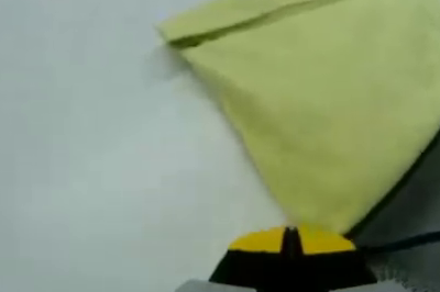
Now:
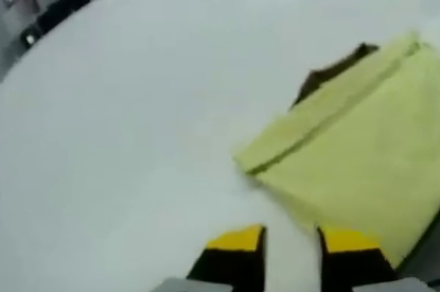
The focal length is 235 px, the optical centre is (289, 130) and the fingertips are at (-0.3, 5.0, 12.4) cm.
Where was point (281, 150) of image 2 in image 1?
[223, 25]
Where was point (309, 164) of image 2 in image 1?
[256, 44]
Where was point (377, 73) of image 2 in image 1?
out of view
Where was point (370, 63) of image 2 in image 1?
out of view
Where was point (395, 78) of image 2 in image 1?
out of view
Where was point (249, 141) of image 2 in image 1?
[185, 10]
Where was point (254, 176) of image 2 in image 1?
[180, 50]
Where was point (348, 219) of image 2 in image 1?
[299, 129]
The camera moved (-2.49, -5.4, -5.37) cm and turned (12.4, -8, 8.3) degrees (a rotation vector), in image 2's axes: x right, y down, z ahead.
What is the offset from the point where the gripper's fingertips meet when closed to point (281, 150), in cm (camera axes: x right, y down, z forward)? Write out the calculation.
In image 1: (223, 25)
Lens distortion: too large to triangulate
Estimated depth ≈ 22.3 cm
Right of the camera = (x − centre x) × depth / focal length = (281 − 289) × 22.3 / 235 = -0.8 cm
Down from the camera = (y − centre y) × depth / focal length = (150 − 130) × 22.3 / 235 = 1.9 cm
From the fingertips = (right, down, depth) − fingertips = (-0.8, 1.9, 22.3) − (-0.3, 5.0, 12.4) = (-0.5, -3.1, 9.9) cm
Is that point where the fingertips would close? no
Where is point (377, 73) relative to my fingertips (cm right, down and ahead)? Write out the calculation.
In image 1: out of view, so can't triangulate
Estimated depth ≈ 29.7 cm
Right of the camera ≈ 12.1 cm
Down from the camera ≈ -7.8 cm
From the fingertips = (right, down, depth) − fingertips = (12.1, -7.8, 29.7) − (-0.3, 5.0, 12.4) = (12.4, -12.8, 17.3) cm
Is that point where the fingertips would close? no
